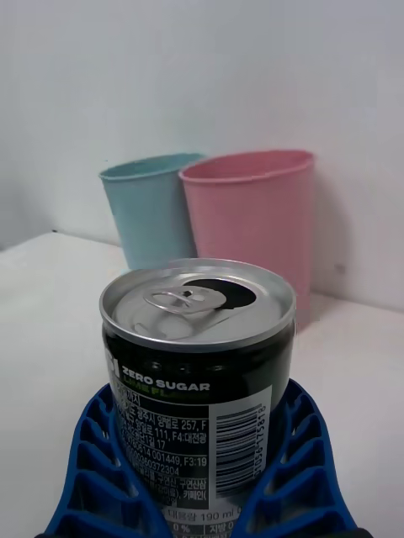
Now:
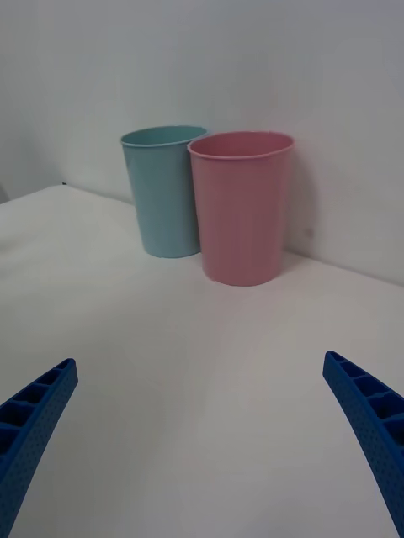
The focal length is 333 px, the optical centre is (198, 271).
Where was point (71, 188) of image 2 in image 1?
[60, 235]
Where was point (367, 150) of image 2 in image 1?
out of view
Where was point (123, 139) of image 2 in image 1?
[103, 174]
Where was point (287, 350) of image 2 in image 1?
[341, 443]
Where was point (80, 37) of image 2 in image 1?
[59, 72]
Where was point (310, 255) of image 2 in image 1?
[345, 297]
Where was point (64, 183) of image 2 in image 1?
[54, 231]
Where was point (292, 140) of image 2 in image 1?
[311, 156]
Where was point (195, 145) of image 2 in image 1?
[188, 171]
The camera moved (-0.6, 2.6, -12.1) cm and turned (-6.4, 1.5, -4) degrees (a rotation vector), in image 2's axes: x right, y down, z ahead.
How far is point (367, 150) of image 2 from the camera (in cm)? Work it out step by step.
In image 1: out of view, so can't triangulate
Depth ≈ 48.1 cm
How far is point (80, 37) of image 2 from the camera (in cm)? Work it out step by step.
In image 1: (59, 72)
Lens distortion: too large to triangulate
Depth ≈ 74.4 cm
